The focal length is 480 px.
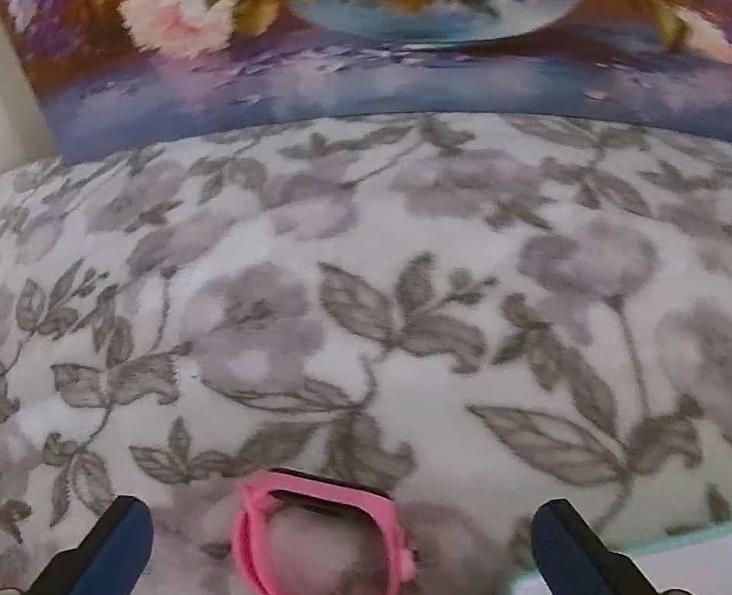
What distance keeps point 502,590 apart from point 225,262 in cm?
19.3

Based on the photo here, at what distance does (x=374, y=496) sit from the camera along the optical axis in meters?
0.14

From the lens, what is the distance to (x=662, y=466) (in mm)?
145

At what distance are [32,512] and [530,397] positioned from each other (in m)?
0.23

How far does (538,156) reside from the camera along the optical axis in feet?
0.82

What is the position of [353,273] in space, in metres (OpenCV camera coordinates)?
(-0.006, -0.011, 0.217)

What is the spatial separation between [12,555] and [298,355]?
0.559ft

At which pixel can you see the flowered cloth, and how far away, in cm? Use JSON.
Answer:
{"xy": [330, 320], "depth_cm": 20.3}

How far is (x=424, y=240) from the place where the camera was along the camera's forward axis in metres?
0.22

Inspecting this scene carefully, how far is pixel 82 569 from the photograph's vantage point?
0.218ft

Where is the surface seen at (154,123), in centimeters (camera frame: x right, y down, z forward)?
(-15.3, -13.4, 31.4)

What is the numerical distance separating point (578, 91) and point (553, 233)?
0.384 feet

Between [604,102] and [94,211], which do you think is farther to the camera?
[94,211]

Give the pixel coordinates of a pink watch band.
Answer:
(322, 561)

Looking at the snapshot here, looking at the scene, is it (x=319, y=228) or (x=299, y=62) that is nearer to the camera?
(x=319, y=228)

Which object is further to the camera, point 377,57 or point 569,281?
point 377,57

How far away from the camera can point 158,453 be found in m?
0.18

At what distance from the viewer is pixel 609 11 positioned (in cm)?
21.8

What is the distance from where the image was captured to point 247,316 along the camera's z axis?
0.21 metres
